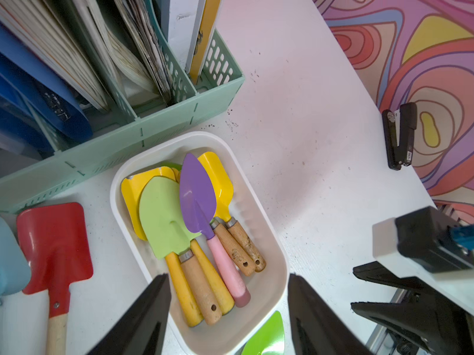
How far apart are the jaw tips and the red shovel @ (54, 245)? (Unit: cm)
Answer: around 25.2 centimeters
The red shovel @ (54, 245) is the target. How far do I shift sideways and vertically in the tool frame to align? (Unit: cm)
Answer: left 20.6 centimeters and down 8.9 centimeters
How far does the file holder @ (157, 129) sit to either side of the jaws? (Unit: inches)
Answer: left 3.7 inches
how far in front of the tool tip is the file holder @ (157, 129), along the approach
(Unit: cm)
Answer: around 20.4 centimeters
